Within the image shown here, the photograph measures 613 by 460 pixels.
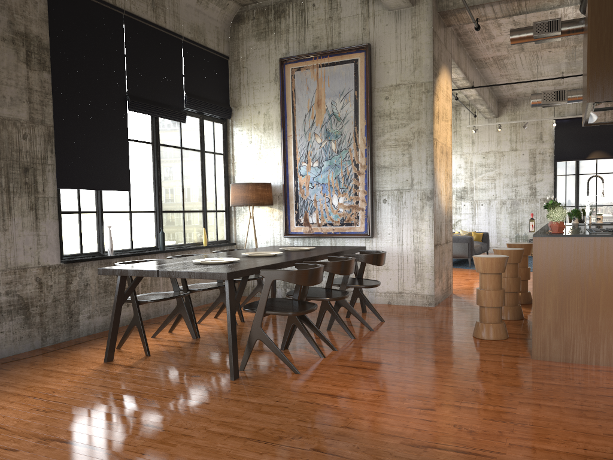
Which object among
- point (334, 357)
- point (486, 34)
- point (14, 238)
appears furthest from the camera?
point (486, 34)

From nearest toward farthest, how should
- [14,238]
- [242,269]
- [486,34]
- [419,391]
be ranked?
[419,391] → [242,269] → [14,238] → [486,34]

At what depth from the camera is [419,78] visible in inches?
325

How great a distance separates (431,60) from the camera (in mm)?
8168

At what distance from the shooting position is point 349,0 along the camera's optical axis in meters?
8.68

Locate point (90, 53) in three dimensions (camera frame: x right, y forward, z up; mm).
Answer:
(-2812, 6915, 2521)

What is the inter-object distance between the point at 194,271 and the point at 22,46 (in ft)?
11.5

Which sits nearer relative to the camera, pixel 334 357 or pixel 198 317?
pixel 334 357

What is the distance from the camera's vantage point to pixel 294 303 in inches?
218

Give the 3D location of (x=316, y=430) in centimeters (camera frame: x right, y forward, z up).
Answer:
(7, 370, -128)

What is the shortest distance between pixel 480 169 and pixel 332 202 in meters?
11.3

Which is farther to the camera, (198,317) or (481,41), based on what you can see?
(481,41)

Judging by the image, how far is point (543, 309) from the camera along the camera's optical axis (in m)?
5.27

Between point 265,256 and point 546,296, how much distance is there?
10.4 ft

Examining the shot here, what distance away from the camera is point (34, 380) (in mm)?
5007

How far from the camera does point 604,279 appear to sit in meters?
5.02

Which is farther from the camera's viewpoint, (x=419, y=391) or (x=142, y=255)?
(x=142, y=255)

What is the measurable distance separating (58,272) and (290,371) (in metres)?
3.31

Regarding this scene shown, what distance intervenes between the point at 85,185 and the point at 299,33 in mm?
4555

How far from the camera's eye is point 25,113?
239 inches

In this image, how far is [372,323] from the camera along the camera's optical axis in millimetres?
7238

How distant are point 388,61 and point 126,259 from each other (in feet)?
16.6

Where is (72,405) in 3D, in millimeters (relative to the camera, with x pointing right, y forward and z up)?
(-1909, 4323, -1287)
